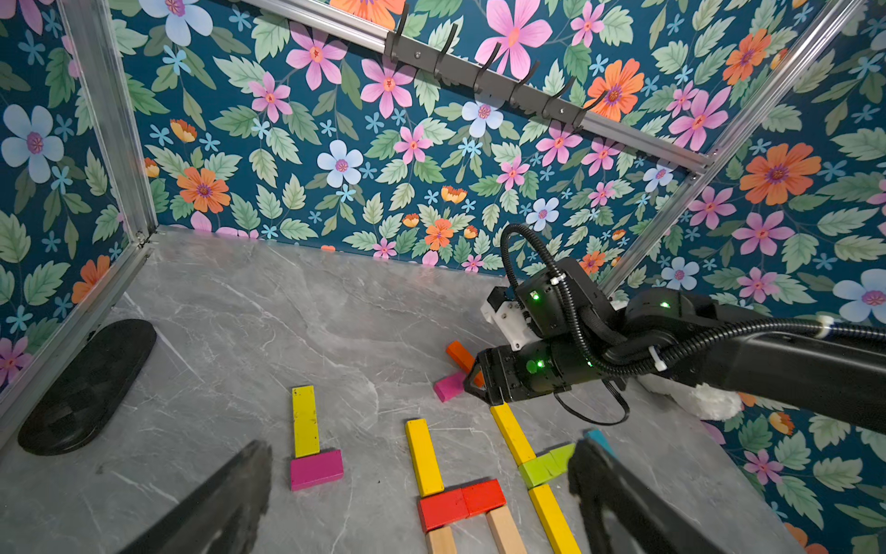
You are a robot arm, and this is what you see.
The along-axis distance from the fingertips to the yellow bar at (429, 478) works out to 0.189 m.
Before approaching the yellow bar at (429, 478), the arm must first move 0.001 m right and 0.313 m down.
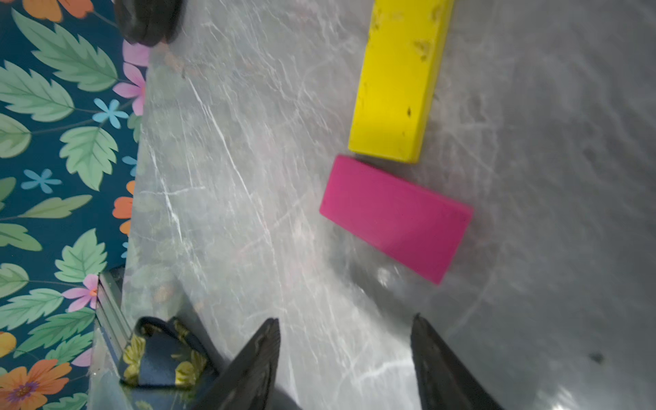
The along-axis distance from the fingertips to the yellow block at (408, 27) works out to 0.042 m.
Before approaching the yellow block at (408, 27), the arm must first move 0.026 m right and 0.103 m up.
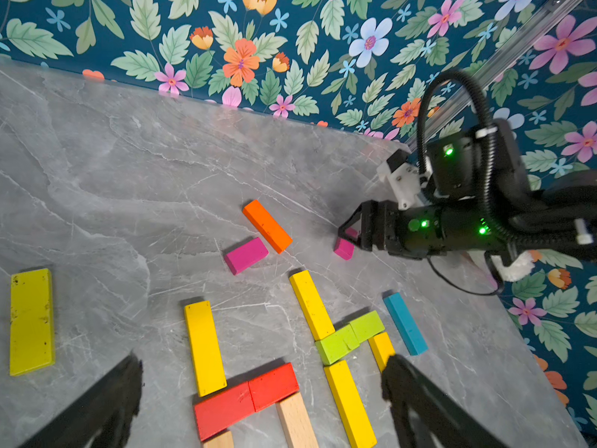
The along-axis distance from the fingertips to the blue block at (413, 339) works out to 0.217 m.
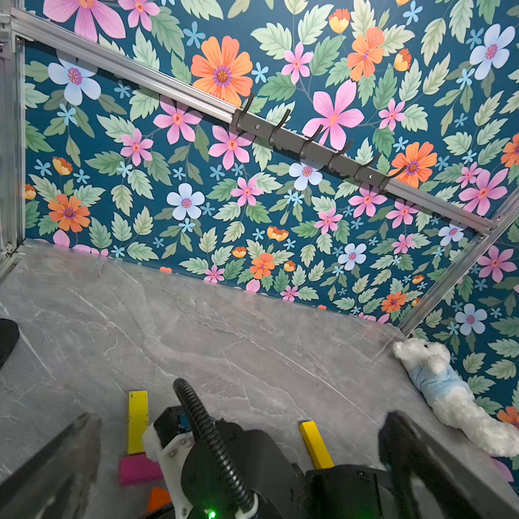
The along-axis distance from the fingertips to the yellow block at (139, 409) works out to 0.242 m.
